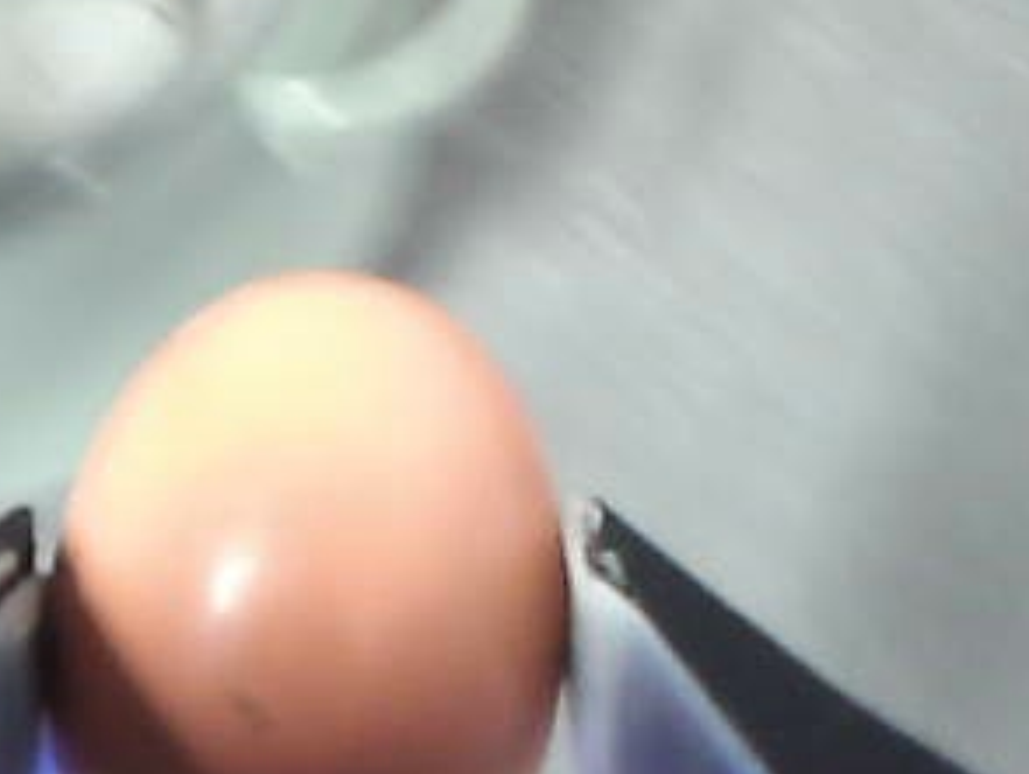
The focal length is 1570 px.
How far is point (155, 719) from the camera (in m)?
0.112
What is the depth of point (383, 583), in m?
0.111
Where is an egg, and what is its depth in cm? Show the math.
Location: (306, 600)
Edges: (50, 625), (565, 625)
Size in pixels = 565 - 50 = 515 px
Real size ≈ 3.9 cm
Distance from the camera = focal length · real size / size in pixels = 1570 · 3.9 / 515 = 11.9 cm
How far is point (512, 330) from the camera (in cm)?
40.1
